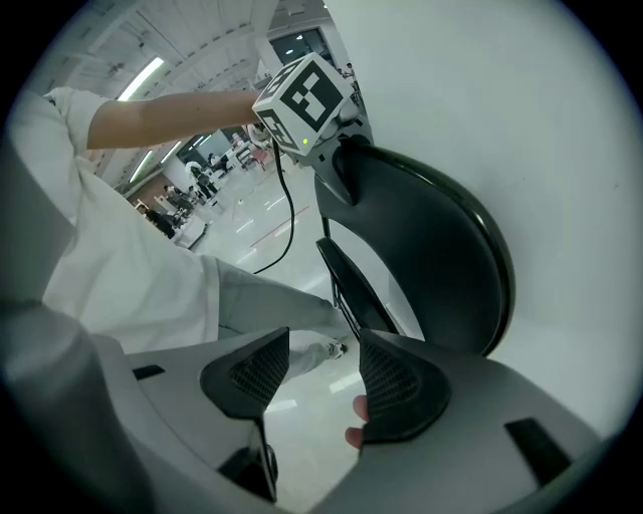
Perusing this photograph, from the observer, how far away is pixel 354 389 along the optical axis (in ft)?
2.445

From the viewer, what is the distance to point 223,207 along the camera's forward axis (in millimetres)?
3185

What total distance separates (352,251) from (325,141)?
114.4cm

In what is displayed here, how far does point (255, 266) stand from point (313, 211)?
0.920 m

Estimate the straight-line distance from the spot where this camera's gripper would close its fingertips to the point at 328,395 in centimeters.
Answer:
106.8

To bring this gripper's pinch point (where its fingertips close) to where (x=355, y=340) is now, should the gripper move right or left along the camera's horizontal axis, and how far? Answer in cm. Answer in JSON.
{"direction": "right", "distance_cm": 20.5}

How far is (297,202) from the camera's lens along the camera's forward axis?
1976mm

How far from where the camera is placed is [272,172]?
3.162 meters

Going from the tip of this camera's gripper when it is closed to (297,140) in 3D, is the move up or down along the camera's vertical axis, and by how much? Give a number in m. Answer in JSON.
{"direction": "up", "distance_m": 0.162}

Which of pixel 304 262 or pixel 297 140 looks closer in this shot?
pixel 297 140

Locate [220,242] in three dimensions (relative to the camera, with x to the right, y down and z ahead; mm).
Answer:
(-1801, -236, 2334)

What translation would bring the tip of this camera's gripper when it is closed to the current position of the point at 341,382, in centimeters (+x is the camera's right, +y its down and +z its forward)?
(11.0, 74.5, 68.3)

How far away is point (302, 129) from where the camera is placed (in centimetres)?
11.4

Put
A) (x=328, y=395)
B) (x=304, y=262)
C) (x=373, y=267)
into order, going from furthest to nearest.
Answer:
(x=304, y=262), (x=373, y=267), (x=328, y=395)

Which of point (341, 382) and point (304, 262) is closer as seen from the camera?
point (341, 382)

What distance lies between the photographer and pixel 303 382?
85.9 centimetres

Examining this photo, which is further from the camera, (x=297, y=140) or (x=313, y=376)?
(x=313, y=376)

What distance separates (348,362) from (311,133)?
108.8cm

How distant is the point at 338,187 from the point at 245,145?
18.533 ft

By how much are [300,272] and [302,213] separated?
2.640 feet

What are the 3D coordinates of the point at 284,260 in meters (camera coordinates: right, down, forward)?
(-0.397, 0.045, 1.490)

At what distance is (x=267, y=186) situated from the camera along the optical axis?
2760mm

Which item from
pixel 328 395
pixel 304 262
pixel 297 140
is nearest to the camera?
pixel 297 140

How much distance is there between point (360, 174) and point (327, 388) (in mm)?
1138

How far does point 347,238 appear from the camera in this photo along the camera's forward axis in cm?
135.9

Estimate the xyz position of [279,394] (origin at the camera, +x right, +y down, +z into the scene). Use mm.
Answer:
(-328, 1012, 863)

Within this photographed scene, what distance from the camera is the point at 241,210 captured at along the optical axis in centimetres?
264.8
